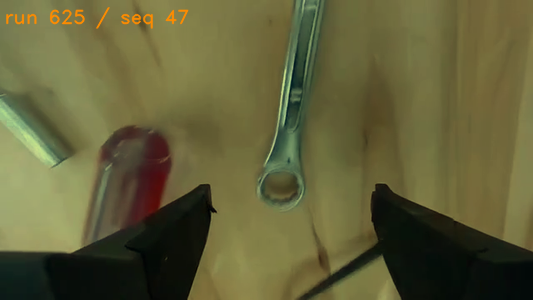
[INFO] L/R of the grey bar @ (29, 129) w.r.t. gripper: Left.
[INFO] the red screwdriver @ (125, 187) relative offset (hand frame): 0.065 m left, 0.007 m up and 0.004 m back.
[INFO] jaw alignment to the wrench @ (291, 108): 0.001 m left and 0.035 m up.
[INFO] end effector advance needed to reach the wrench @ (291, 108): 0.008 m.
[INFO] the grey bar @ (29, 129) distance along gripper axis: 0.010 m.
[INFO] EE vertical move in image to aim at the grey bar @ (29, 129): Up.
